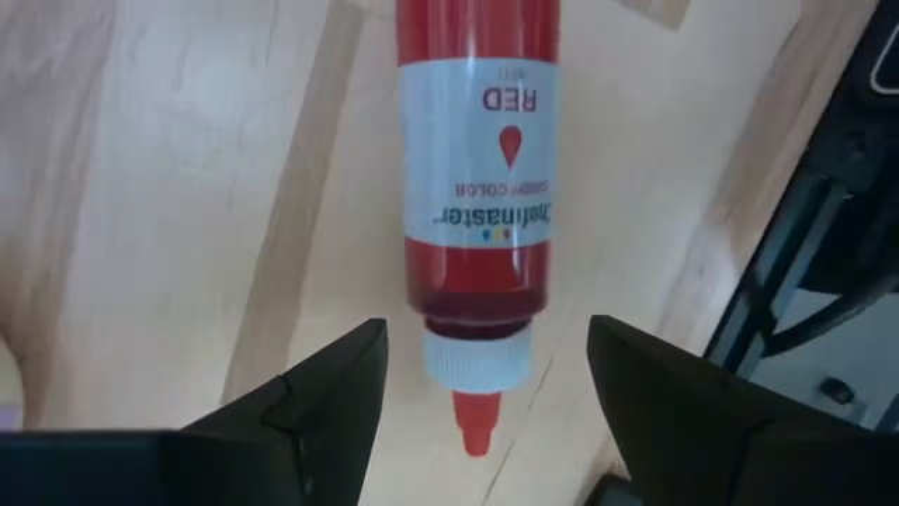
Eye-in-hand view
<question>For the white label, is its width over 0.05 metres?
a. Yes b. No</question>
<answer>b.</answer>
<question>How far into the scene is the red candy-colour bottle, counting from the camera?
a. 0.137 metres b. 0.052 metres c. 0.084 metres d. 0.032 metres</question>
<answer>c.</answer>
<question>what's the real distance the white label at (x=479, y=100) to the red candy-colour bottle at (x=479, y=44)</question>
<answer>0.010 metres</answer>
